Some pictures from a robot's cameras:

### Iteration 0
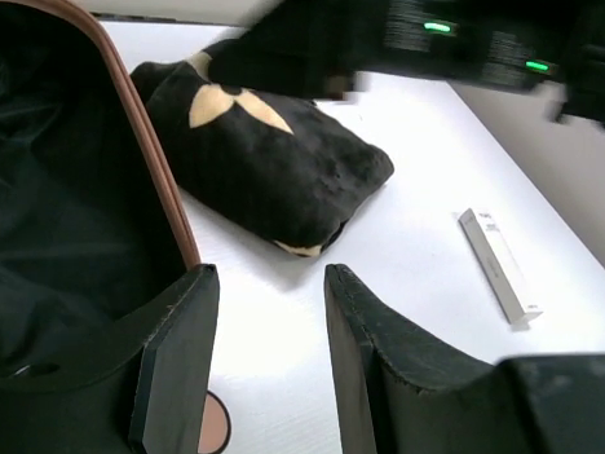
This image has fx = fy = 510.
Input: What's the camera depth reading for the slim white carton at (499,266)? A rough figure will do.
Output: 64 centimeters

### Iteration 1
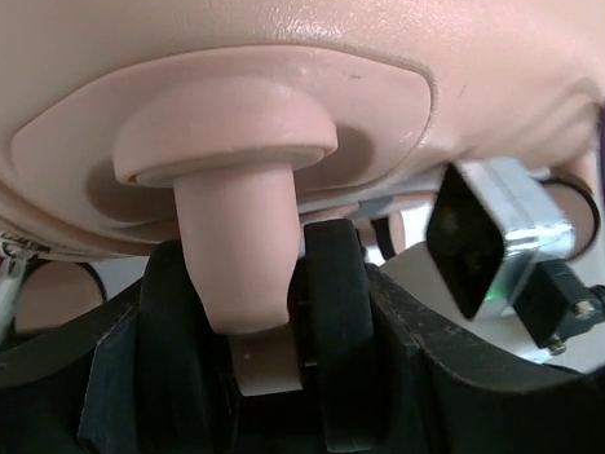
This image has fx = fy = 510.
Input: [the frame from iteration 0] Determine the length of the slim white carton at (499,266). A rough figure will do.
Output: 17 centimeters
